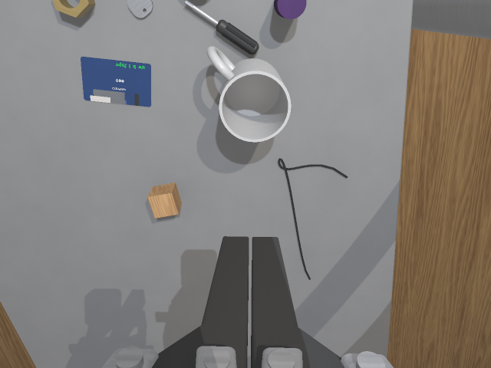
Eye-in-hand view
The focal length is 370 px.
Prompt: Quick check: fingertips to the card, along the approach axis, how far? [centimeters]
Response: 38.0

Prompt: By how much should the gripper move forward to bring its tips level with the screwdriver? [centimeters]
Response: 36.9

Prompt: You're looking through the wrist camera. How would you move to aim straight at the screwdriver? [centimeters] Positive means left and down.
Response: (2.6, -4.9)

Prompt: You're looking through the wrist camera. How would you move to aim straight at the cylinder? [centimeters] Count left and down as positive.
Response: (-3.8, -7.4)

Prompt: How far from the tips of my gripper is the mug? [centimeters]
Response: 38.4

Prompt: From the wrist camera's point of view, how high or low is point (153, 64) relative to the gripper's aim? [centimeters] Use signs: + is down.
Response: -1.3

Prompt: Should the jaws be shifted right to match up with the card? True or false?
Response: false

